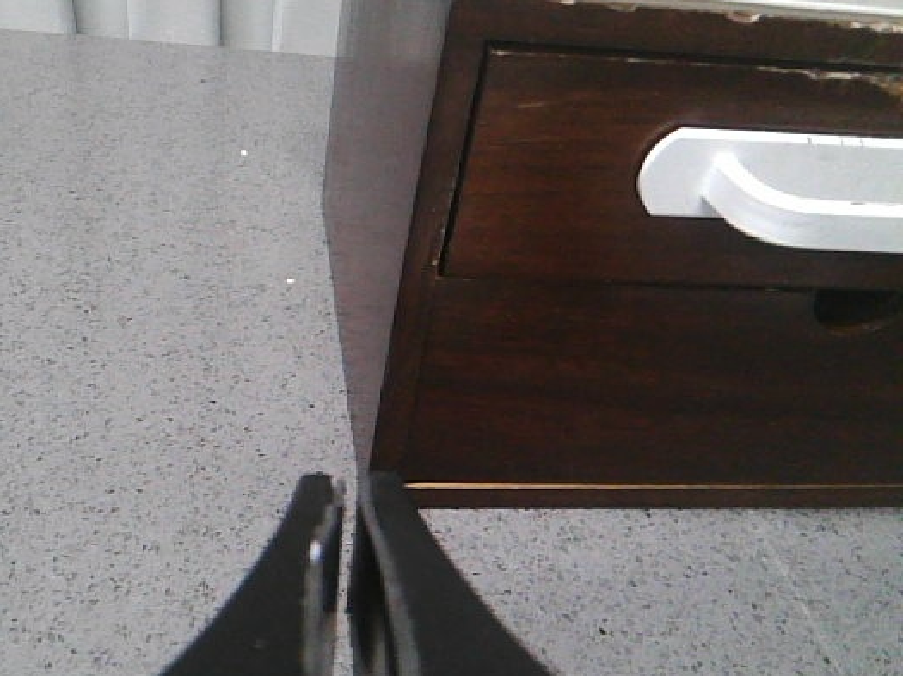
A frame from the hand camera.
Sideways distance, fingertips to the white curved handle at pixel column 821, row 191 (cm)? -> 15.2 right
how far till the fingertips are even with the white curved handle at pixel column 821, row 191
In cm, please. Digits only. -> 16.8
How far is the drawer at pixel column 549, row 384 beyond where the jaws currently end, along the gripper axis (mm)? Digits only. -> 188
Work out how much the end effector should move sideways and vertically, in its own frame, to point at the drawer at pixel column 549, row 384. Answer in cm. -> 7.6 right and 7.1 down
